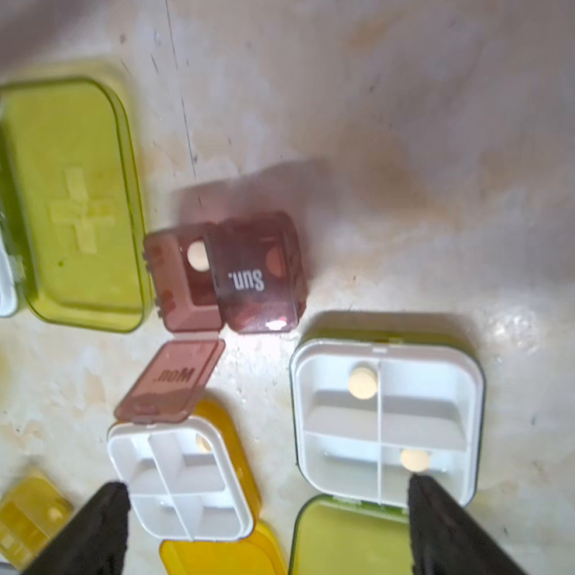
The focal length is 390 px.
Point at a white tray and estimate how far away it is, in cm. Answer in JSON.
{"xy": [384, 413], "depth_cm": 15.0}
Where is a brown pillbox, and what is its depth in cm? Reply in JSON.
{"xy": [226, 277], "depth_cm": 14.1}
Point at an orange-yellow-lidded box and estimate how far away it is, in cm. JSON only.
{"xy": [185, 485], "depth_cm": 19.1}
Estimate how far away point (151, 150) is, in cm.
16.0
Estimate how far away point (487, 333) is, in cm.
14.3
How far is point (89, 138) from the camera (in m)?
0.165
